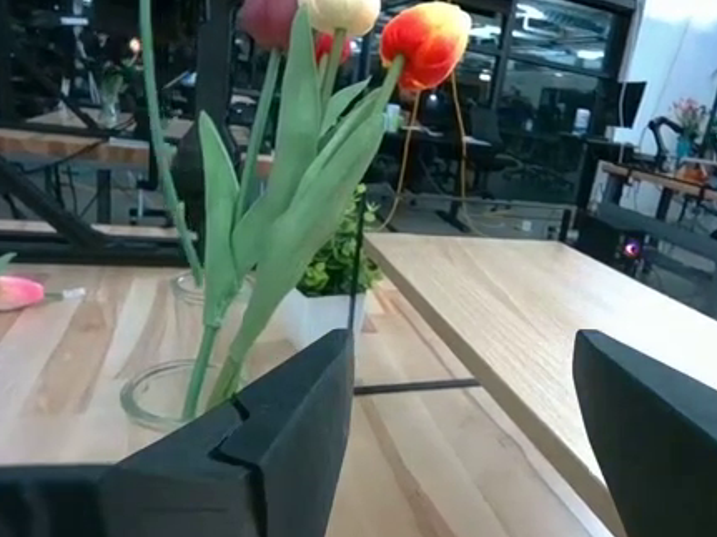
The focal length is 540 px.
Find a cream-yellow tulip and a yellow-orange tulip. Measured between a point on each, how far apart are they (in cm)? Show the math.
Cream-yellow tulip: at (335, 14), depth ≈ 21.1 cm
Yellow-orange tulip: at (426, 30), depth ≈ 21.1 cm
Gap across the image ≈ 3.6 cm
Depth gap = 21.1 - 21.1 = 0.0 cm
Straight-line distance = sqrt(gap across the image^2 + depth gap^2) = sqrt(3.6^2 + 0.0^2) = 3.6 cm
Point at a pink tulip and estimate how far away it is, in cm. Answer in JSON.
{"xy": [14, 293], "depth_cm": 51.9}
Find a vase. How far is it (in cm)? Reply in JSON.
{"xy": [313, 313], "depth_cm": 50.3}
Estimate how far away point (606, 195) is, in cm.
376.4
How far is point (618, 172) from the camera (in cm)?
358.1
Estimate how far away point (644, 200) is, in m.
3.700
